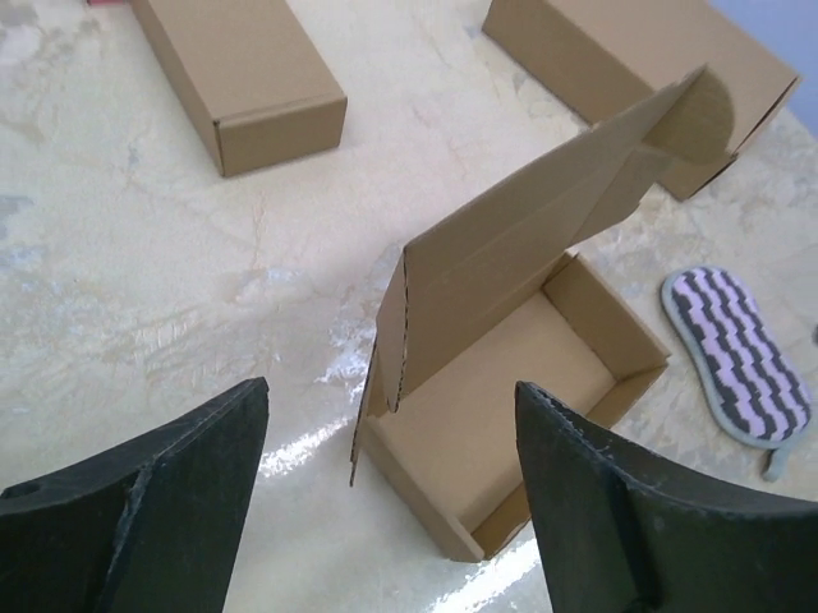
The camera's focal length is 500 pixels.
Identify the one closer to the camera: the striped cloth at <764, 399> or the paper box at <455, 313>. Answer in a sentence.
Of the striped cloth at <764, 399> and the paper box at <455, 313>, the lower depth value goes to the paper box.
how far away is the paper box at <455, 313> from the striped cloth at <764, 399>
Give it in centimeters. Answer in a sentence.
From the striped cloth at <764, 399> to the paper box at <455, 313> it is 27.1 cm.
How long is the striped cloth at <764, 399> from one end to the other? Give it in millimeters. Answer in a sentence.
A ruler laid along the striped cloth at <764, 399> would read about 142 mm.
